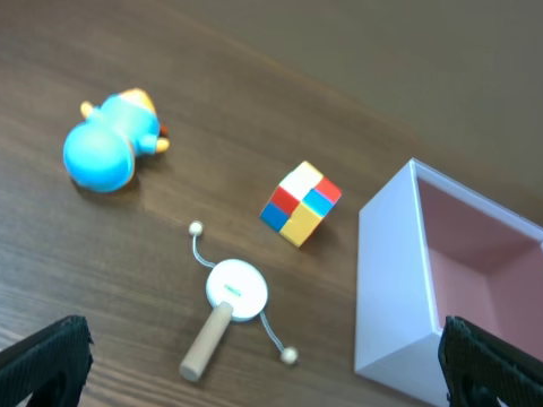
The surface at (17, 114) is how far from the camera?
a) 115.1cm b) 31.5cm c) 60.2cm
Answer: b
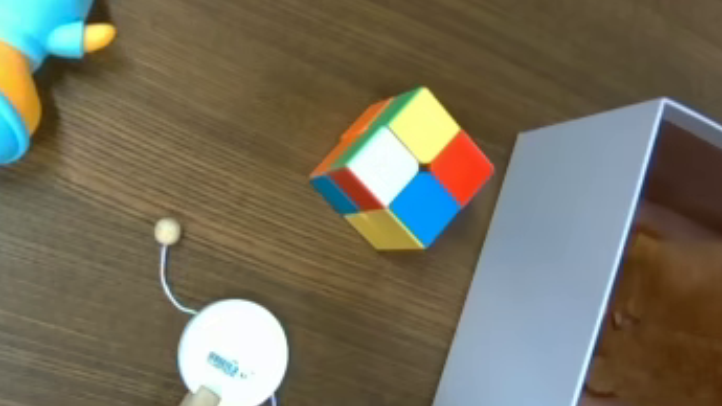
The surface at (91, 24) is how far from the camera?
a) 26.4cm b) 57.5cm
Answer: a
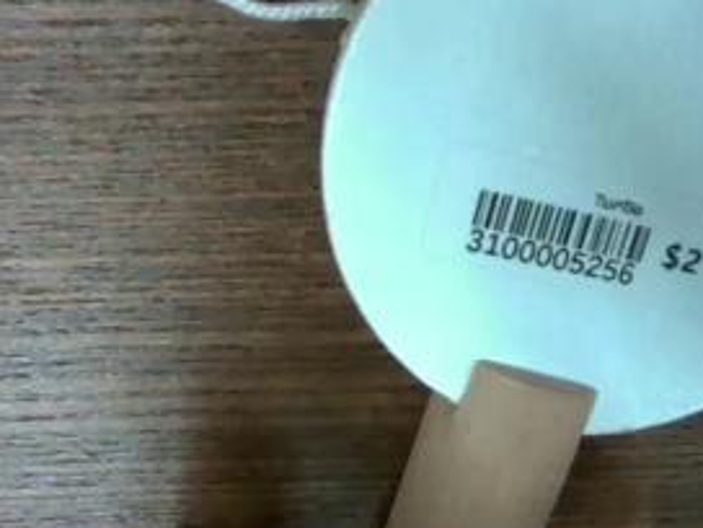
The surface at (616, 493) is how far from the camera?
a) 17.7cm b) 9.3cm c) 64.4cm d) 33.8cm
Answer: b
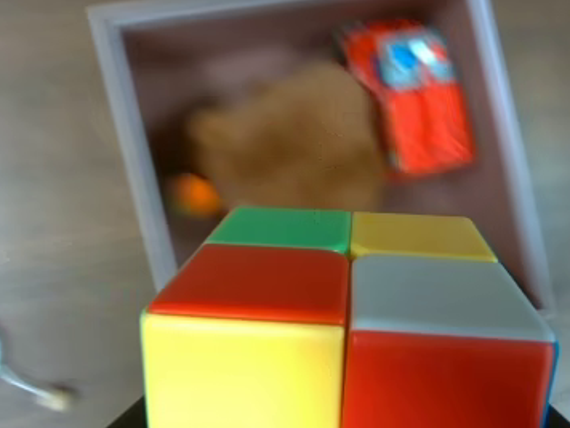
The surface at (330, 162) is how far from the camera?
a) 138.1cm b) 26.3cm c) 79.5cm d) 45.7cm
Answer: b
